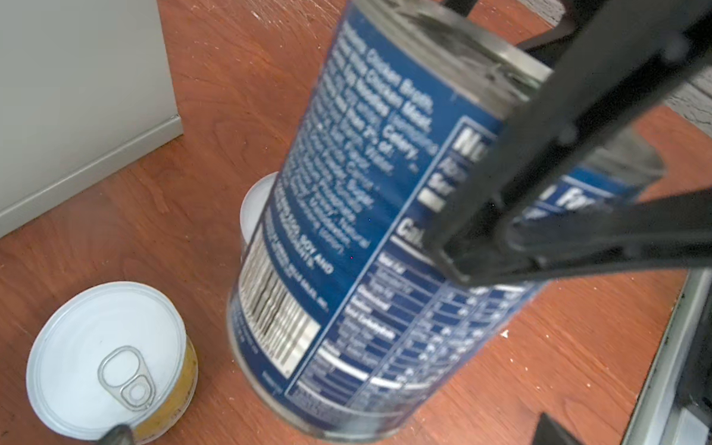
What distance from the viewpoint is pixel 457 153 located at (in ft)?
0.249

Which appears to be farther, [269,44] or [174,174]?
[269,44]

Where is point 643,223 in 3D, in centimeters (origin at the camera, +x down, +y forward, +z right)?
(0.0, 7.2, 4.9)

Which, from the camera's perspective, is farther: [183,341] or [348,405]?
[183,341]

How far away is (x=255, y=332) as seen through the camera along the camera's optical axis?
0.122 meters

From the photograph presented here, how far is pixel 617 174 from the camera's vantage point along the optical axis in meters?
0.076

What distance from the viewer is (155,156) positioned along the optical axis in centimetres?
33.6

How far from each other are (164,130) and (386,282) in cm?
30.6

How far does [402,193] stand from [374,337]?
3.8 centimetres

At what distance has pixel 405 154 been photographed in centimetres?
8.0

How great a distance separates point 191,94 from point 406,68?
35.6 centimetres

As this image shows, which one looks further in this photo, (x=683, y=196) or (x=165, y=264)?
(x=165, y=264)

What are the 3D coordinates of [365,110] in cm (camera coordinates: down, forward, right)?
(-2.2, 8.3, 0.2)

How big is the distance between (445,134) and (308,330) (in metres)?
0.062

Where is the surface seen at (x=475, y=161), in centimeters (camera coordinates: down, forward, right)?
(-1.0, 7.5, 2.2)

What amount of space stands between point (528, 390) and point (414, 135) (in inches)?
11.88

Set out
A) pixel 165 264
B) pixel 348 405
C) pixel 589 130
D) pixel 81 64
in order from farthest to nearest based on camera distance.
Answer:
pixel 165 264
pixel 81 64
pixel 348 405
pixel 589 130

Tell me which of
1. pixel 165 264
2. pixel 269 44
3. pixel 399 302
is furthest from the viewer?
pixel 269 44

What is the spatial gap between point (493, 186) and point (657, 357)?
0.390 m

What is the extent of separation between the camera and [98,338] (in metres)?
0.210

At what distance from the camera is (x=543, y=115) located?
0.205 feet

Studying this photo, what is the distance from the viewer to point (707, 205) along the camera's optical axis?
0.071 m

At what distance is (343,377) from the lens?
0.364 feet
